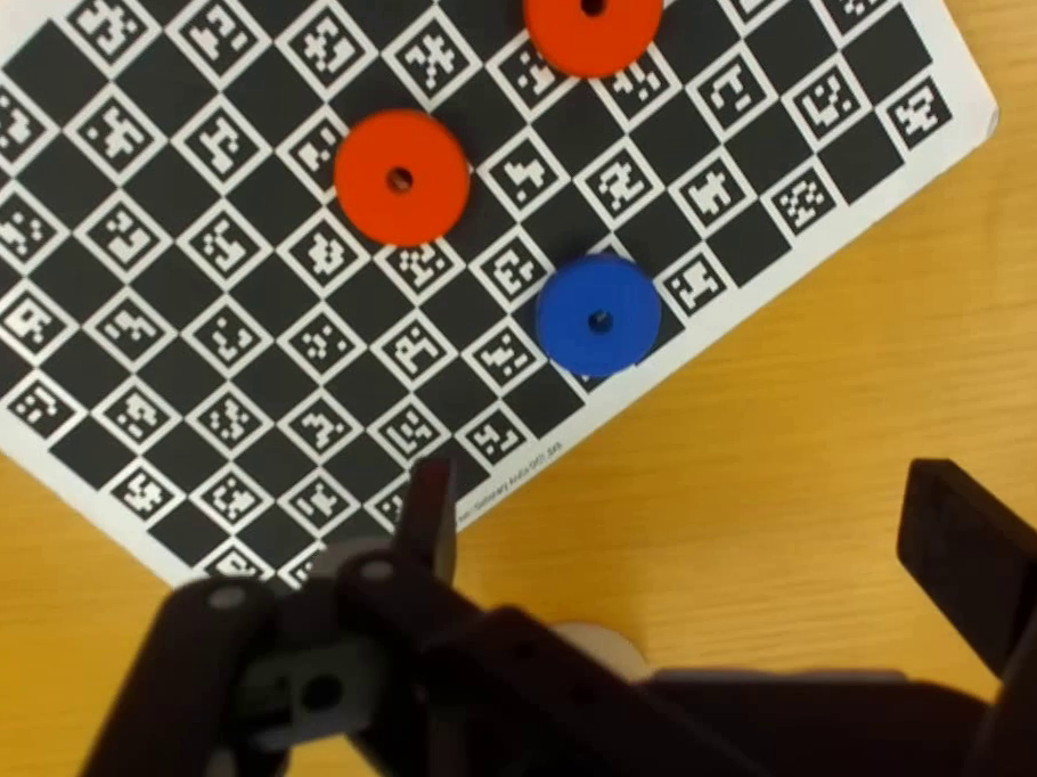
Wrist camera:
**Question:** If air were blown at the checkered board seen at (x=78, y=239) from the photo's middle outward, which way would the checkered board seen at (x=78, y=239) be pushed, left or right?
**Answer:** left

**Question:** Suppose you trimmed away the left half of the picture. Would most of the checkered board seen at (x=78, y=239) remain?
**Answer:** no

